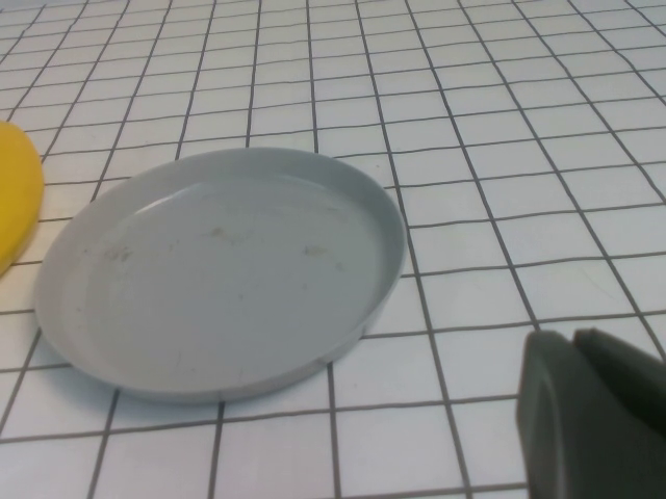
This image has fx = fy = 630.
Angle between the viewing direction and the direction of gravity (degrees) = 50 degrees
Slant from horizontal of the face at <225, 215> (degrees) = 2 degrees
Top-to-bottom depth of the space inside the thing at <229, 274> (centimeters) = 1.5cm
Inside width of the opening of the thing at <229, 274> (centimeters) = 18.0cm
